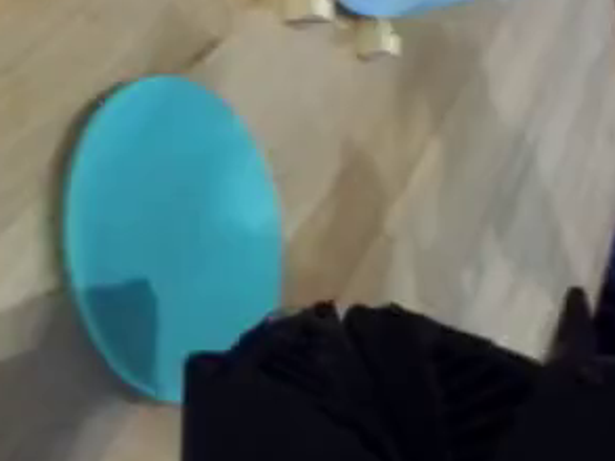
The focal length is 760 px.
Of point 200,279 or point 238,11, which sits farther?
point 238,11

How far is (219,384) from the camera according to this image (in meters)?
0.16

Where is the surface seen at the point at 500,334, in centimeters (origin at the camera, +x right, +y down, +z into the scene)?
(13.0, 7.3, 56.0)

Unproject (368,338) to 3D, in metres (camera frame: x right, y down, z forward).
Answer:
(0.013, 0.025, 0.178)

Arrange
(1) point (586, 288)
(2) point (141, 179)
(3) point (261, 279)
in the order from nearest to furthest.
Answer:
(2) point (141, 179) < (3) point (261, 279) < (1) point (586, 288)

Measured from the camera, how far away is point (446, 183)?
49.5 cm

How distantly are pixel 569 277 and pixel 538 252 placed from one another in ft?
0.31

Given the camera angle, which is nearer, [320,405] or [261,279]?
[320,405]

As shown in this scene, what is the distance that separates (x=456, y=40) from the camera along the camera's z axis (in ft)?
1.74

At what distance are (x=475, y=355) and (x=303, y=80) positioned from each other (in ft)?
0.69

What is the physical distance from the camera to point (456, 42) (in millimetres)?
530

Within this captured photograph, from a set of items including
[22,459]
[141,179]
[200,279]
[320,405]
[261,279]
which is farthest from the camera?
[261,279]

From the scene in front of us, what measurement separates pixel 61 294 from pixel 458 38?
0.38m

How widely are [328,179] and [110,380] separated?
16.8 centimetres

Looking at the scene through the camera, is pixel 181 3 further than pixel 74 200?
Yes

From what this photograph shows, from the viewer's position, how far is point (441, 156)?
494mm

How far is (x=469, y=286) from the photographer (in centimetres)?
51.7

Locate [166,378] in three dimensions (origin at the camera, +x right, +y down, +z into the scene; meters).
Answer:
(-0.048, 0.050, 0.254)

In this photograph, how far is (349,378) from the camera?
0.17 m

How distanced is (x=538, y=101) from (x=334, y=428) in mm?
575

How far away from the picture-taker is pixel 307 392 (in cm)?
16.0

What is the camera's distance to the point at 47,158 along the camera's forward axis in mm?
226

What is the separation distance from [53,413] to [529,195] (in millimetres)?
492
